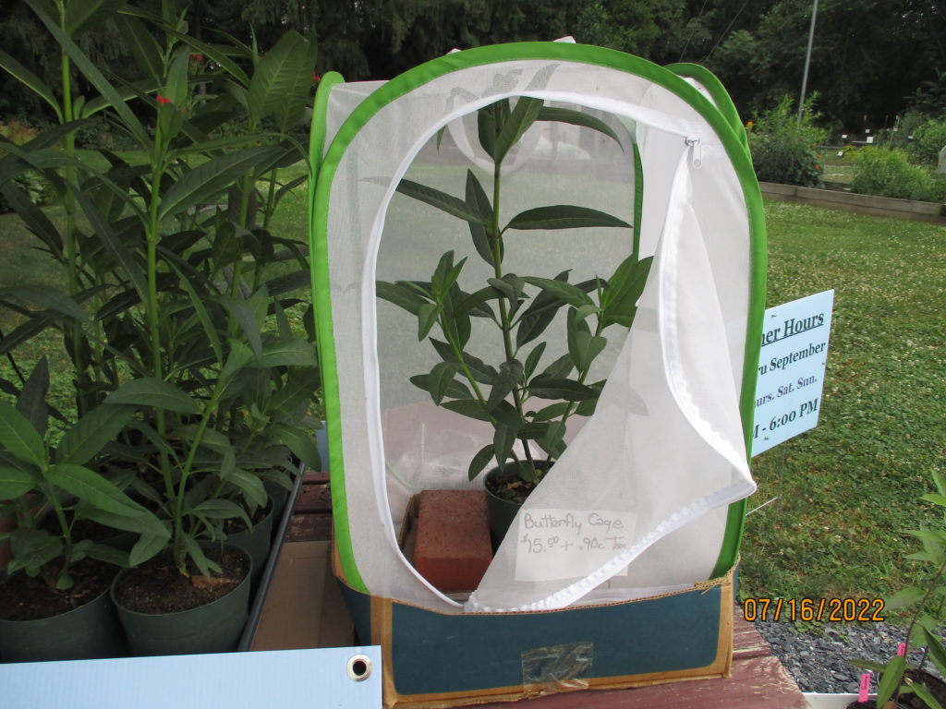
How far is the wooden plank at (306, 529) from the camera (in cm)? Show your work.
Edge pixels: (288, 528), (331, 526)
True span ≈ 8.4 cm
Span in the image = √((331 - 288)² + (528 - 526)²) = 43 px
Focal length ≈ 680 px
Distance from the camera = focal length × true span / span in the image = 680 × 8.4 / 43 = 132.8 cm
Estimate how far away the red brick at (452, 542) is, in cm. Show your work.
Edge pixels: (452, 489), (452, 594)
True span ≈ 16.4 cm
Span in the image = 594 - 489 = 105 px
Distance from the camera = focal length × true span / span in the image = 680 × 16.4 / 105 = 106.2 cm
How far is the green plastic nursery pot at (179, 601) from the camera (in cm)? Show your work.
Edge pixels: (111, 597), (250, 597)
True span ≈ 17.6 cm
Span in the image = 250 - 111 = 139 px
Distance from the camera = focal length × true span / span in the image = 680 × 17.6 / 139 = 86.1 cm
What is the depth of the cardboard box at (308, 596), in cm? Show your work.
Edge pixels: (302, 542), (302, 649)
True span ≈ 17.3 cm
Span in the image = 649 - 542 = 107 px
Distance from the camera = focal length × true span / span in the image = 680 × 17.3 / 107 = 109.9 cm
